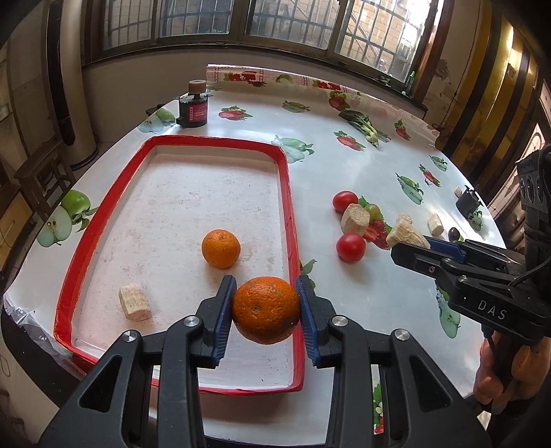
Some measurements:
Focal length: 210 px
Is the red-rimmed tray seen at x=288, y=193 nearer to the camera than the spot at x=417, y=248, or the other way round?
spot at x=417, y=248
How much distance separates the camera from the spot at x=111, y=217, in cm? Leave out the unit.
19.5
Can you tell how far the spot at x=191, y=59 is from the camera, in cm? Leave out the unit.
105.0
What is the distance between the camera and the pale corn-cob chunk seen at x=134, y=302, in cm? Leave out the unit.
13.4
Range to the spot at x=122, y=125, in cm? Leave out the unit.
143.1
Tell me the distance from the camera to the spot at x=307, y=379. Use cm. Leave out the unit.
14.1
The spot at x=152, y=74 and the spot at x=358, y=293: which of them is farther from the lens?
spot at x=152, y=74
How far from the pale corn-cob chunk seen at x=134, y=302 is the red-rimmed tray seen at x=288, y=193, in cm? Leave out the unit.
19.1
